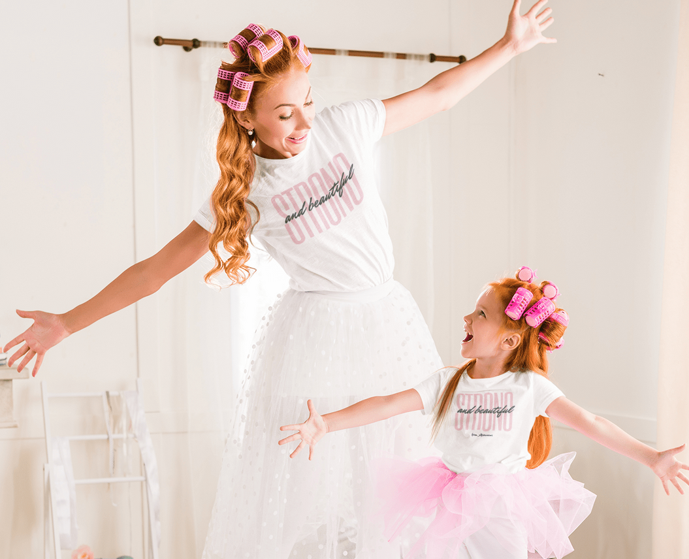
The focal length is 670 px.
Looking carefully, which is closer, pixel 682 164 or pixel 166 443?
pixel 682 164

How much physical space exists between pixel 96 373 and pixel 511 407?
183cm

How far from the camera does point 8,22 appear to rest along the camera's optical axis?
100 inches

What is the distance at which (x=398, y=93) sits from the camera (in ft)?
9.45

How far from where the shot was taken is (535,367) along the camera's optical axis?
4.78 ft

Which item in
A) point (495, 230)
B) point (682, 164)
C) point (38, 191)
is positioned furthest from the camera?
point (495, 230)

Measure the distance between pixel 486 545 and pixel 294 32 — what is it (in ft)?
7.13

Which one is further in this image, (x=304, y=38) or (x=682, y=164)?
(x=304, y=38)

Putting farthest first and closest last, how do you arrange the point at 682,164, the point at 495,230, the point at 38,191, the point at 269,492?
the point at 495,230 > the point at 38,191 > the point at 682,164 > the point at 269,492

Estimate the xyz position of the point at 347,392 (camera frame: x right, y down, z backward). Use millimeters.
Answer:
(5, 226, -1348)

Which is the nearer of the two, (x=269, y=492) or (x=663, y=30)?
(x=269, y=492)

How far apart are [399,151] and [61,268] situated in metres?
1.44

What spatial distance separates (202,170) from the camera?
8.67 feet

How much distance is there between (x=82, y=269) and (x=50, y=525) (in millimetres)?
946

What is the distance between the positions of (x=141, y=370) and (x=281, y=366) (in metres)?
1.48

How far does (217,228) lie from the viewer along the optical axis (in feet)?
4.22

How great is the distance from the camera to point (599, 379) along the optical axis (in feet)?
8.37

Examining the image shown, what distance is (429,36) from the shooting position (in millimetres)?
2937

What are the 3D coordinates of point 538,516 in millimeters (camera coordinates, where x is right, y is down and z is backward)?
(384, 470, -1331)

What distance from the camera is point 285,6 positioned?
9.11 ft

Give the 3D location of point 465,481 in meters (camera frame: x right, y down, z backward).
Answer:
(0.24, 0.40, -1.34)

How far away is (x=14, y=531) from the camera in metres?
2.57

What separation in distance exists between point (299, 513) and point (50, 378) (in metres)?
1.69
